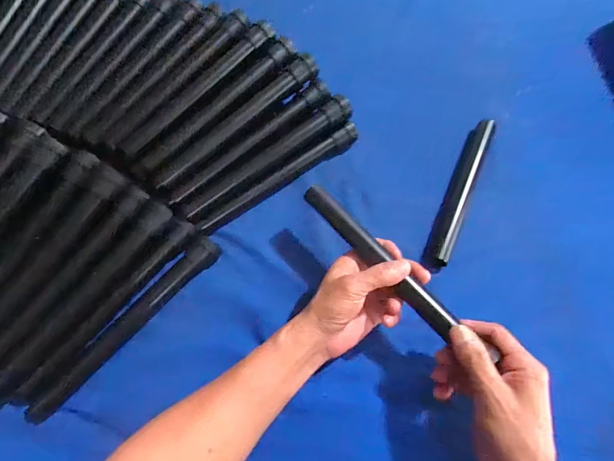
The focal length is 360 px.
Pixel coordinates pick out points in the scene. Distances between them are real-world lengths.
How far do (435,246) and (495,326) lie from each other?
0.118m

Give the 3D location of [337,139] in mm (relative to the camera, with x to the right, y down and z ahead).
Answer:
(40, -121, 477)

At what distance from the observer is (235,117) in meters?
0.450

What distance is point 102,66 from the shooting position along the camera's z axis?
0.469m

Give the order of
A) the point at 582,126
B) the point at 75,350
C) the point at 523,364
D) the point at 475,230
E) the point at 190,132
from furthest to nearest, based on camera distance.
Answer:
the point at 475,230 > the point at 582,126 > the point at 190,132 > the point at 75,350 > the point at 523,364

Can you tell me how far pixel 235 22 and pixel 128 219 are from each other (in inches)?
11.48

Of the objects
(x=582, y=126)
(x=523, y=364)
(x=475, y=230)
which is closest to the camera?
(x=523, y=364)

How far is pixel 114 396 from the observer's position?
386 millimetres

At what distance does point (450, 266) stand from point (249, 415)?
22.71 inches

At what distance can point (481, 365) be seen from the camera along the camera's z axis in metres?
0.309

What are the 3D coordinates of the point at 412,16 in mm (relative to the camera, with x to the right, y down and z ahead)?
(173, -353, 594)

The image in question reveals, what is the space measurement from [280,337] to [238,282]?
0.106m

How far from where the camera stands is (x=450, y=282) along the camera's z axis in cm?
76.2

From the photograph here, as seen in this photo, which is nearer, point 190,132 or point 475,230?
point 190,132

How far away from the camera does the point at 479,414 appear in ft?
1.021

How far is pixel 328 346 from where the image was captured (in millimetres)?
367

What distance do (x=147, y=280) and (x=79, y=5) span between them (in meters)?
0.400

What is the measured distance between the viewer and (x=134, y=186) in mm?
409

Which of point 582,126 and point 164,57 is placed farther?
point 582,126

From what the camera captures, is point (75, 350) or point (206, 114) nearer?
point (75, 350)

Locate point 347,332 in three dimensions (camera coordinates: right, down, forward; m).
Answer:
(0.042, 0.106, 0.375)

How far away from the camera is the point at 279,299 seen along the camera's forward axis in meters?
0.427

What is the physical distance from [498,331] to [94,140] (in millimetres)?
487
